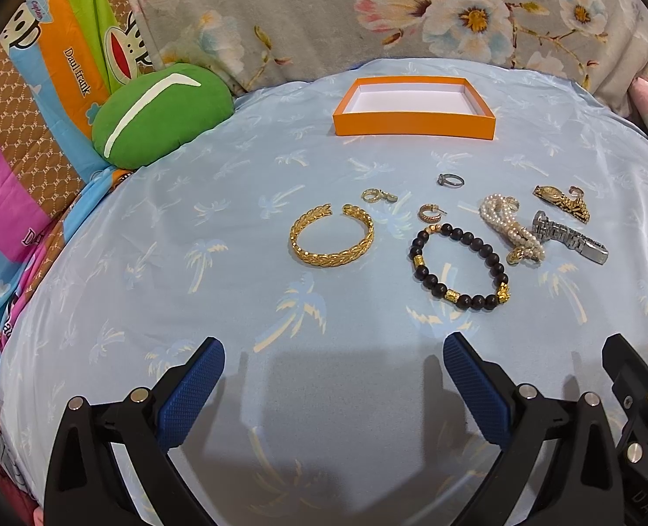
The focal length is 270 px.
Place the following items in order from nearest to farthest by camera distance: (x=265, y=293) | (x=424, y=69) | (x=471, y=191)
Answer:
(x=265, y=293), (x=471, y=191), (x=424, y=69)

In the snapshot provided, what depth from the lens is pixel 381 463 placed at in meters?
0.091

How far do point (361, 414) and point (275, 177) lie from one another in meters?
0.241

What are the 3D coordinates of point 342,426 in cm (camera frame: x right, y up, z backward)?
(0.8, -7.5, -10.6)

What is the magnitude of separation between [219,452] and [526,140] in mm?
434

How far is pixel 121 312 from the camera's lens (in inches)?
7.20

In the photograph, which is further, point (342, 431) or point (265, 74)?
point (265, 74)

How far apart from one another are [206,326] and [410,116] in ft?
0.986

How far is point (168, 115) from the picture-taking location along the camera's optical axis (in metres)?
0.446

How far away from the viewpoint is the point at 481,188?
199 millimetres

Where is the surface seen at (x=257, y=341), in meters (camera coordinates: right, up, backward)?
(-0.038, -0.045, -0.146)

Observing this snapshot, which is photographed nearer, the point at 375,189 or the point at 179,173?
the point at 375,189

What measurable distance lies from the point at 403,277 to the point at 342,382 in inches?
2.81

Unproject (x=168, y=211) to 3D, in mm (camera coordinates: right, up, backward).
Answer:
(-186, 60, -279)

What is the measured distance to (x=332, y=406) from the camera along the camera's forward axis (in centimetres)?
11.4

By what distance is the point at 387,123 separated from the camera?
0.945 ft

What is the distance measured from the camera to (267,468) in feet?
0.316

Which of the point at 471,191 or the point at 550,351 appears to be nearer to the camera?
the point at 550,351

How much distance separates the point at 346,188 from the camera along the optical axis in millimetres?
231

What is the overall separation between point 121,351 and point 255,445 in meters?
0.134

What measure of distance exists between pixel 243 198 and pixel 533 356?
271 millimetres

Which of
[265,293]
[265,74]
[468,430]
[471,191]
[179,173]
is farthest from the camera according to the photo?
[265,74]

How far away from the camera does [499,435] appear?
5.4cm
